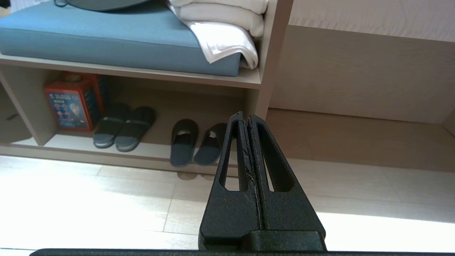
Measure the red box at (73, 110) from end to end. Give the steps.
True span ≈ 20.1 cm
Edges: (67, 82), (78, 130)
Span in pixels = √((78 - 67)² + (130 - 82)²) = 49 px
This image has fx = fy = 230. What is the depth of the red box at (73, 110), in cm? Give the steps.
Depth = focal length × true span / span in pixels = 230 × 20.1 / 49 = 94.3 cm
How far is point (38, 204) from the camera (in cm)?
77.5
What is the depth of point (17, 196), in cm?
79.3
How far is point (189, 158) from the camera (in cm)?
88.2
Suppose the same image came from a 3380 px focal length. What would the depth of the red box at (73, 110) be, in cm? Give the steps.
Depth = focal length × true span / span in pixels = 3380 × 20.1 / 49 = 1386.5 cm
